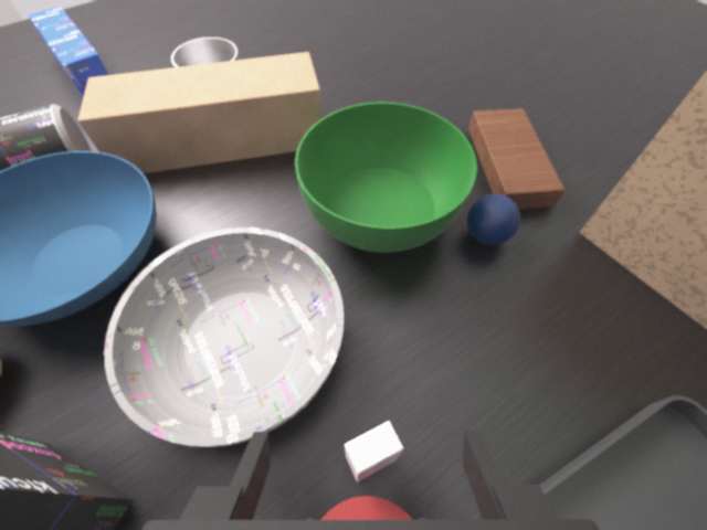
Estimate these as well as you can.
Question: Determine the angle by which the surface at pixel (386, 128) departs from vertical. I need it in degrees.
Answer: 13

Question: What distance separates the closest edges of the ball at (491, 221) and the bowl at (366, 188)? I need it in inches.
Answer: 0.4

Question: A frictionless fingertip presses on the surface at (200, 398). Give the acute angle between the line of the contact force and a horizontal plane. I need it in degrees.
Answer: 64

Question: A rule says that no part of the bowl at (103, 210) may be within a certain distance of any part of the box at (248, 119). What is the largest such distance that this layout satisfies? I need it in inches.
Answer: 0.7

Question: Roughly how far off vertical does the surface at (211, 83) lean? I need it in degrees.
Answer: 90

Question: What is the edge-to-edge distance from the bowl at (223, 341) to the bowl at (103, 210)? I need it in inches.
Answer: 0.4

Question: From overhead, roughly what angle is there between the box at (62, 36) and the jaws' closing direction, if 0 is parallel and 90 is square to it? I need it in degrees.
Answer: 52

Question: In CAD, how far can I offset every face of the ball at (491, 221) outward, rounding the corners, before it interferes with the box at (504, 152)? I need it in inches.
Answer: 0.5

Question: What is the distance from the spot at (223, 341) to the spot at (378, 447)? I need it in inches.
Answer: 5.7

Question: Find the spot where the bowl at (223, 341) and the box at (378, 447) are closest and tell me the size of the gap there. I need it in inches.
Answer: 1.4

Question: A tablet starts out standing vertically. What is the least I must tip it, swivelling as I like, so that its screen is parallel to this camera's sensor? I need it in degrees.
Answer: 57

